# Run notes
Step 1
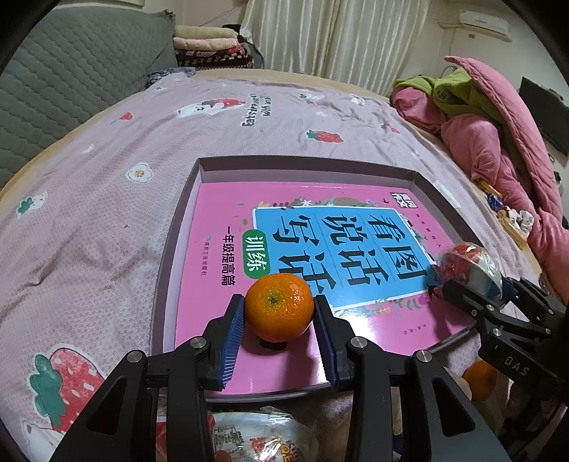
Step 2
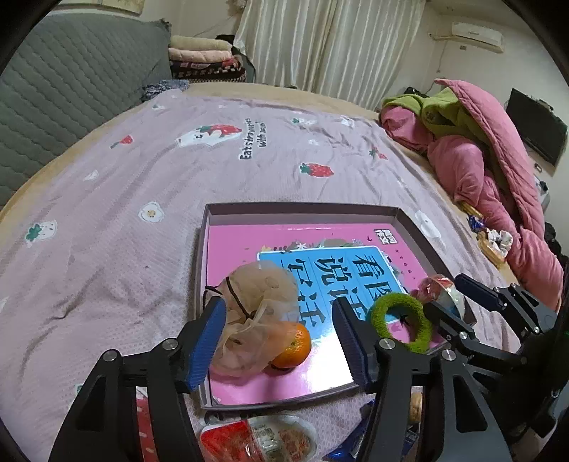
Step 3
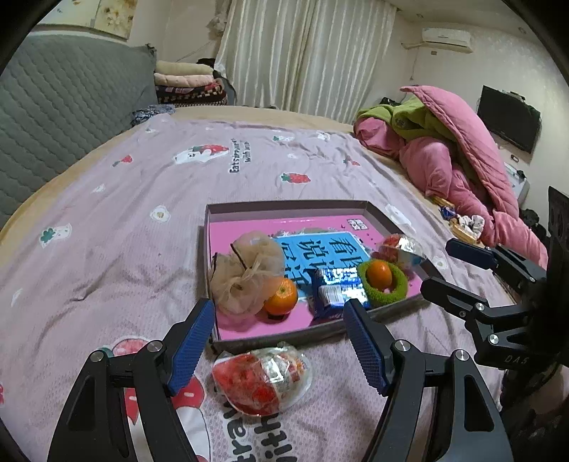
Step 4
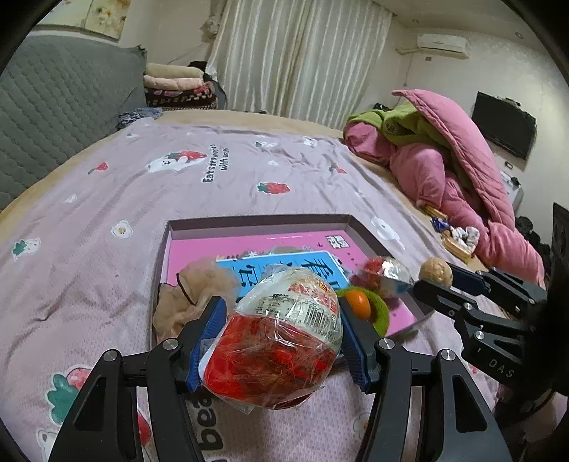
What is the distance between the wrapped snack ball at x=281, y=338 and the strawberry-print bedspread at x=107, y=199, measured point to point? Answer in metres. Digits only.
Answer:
0.417
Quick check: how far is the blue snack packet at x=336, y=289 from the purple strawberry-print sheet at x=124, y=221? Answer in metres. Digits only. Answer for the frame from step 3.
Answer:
0.322
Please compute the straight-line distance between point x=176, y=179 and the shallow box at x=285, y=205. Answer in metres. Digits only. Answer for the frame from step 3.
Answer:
0.238
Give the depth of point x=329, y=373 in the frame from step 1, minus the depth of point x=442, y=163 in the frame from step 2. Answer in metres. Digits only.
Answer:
-0.495
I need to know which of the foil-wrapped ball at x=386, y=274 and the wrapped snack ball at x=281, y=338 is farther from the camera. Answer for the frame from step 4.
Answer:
foil-wrapped ball
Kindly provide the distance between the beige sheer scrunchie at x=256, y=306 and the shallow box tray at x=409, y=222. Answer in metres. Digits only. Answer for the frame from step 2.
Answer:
0.285
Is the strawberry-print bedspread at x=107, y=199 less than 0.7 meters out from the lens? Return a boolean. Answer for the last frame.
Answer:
True
